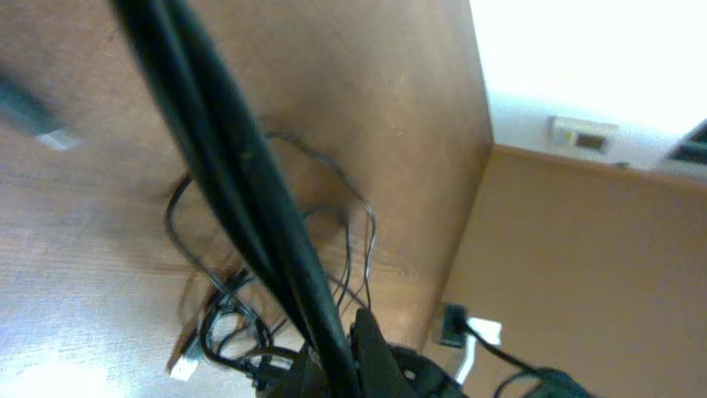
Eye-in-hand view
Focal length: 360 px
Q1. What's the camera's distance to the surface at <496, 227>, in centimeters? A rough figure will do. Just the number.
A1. 100

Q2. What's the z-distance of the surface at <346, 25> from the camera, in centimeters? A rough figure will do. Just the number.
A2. 29

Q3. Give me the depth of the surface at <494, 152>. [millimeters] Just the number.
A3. 1064

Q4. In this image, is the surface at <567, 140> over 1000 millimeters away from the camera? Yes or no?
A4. No

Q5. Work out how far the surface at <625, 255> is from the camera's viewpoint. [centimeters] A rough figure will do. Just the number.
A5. 85

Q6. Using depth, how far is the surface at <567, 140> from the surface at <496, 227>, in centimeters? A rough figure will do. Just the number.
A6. 29

